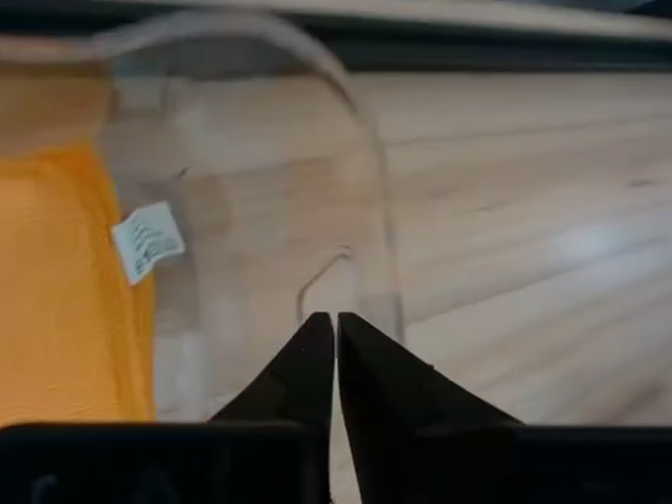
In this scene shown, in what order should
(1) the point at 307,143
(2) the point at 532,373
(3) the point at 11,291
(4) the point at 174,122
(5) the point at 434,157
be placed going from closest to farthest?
(3) the point at 11,291, (4) the point at 174,122, (1) the point at 307,143, (5) the point at 434,157, (2) the point at 532,373

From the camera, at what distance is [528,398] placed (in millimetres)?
300

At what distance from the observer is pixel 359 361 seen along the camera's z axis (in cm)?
7.8

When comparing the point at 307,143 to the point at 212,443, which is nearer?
the point at 212,443

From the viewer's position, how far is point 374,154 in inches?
9.01

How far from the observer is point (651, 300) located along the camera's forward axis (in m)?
0.38

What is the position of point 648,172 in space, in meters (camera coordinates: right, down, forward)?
(0.245, -0.062, 0.377)

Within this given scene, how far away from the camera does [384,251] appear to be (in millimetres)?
233

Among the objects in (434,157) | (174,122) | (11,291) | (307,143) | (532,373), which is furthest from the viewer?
(532,373)

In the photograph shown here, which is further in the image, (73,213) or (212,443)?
(73,213)

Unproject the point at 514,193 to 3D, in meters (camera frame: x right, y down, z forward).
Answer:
(0.109, -0.036, 0.288)

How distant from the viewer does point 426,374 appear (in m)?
0.07

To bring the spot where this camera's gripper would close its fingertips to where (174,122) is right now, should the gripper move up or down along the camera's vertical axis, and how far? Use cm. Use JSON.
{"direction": "up", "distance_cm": 7.1}

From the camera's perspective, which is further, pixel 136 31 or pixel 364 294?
pixel 364 294

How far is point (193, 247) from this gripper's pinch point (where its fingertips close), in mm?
94

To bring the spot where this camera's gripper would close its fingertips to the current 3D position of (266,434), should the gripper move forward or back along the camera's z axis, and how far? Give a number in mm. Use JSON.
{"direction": "back", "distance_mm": 76}

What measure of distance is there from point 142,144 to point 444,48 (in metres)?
0.16

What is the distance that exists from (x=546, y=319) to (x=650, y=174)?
0.551 feet

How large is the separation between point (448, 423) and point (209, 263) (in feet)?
0.47

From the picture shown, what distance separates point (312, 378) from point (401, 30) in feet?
0.64

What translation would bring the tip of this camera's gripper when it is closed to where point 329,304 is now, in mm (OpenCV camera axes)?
(-4, 5, 106)

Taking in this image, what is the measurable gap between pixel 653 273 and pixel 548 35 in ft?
0.72

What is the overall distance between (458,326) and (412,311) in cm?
3.7

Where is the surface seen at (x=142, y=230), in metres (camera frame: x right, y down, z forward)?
(-0.074, -0.008, 0.168)

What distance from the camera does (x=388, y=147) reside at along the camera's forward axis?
23.4cm

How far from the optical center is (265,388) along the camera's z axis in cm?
6.5

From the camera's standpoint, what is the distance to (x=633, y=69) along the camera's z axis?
0.36 meters
